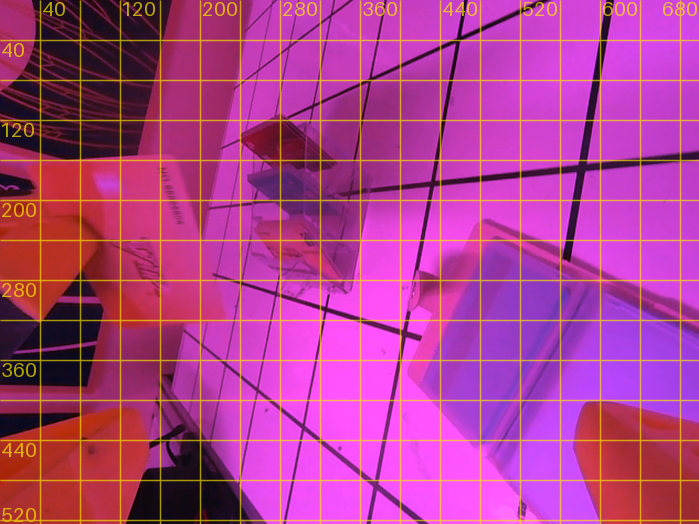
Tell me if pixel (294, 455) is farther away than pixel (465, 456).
yep
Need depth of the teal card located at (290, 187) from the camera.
33.4 cm
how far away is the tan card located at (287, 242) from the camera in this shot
35.2 cm
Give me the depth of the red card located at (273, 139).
34.5 cm
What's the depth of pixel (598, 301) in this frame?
18.2 cm
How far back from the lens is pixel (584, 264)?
19.6 cm
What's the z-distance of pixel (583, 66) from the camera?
21.4 cm
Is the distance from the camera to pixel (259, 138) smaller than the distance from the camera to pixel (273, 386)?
yep
